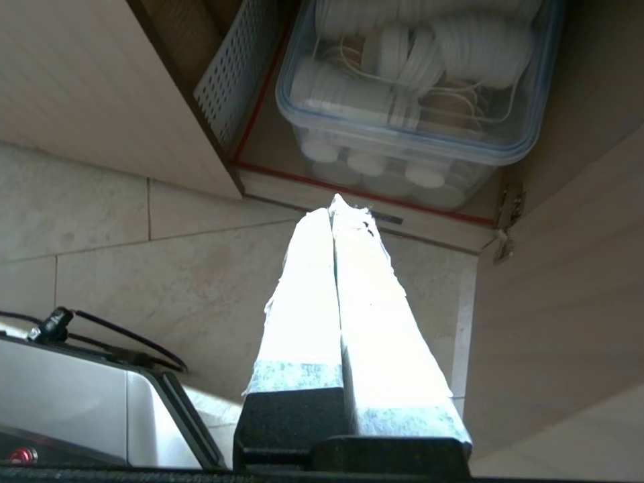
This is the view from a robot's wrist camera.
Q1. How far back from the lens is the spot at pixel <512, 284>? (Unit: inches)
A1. Roughly 21.4 in.

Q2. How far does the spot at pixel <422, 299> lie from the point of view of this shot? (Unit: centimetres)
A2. Roughly 74.6 cm.

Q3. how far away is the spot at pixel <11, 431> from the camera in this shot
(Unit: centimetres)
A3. Roughly 46.3 cm.

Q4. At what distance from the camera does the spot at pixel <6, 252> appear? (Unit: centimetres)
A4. Roughly 79.8 cm.

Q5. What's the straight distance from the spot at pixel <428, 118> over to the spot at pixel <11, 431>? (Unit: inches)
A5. Roughly 23.7 in.

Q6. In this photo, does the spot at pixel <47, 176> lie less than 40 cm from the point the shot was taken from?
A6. No.

